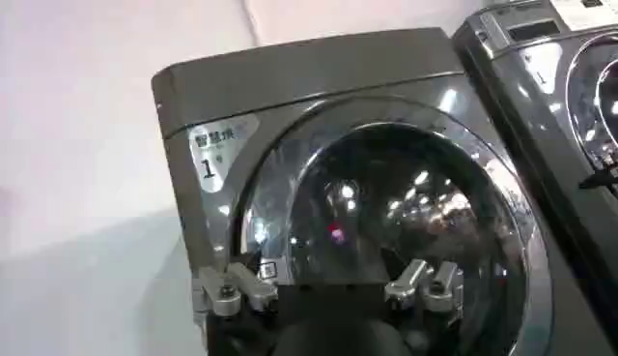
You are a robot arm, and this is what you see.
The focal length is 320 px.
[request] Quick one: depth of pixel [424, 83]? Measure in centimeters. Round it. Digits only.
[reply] 68
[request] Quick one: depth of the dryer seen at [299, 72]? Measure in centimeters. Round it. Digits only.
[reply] 62
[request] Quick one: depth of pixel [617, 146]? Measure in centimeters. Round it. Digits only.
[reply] 69
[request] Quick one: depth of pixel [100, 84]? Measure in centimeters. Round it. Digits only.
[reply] 133
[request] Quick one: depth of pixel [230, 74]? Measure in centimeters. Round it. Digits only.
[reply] 58
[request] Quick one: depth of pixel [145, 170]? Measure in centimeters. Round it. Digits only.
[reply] 125
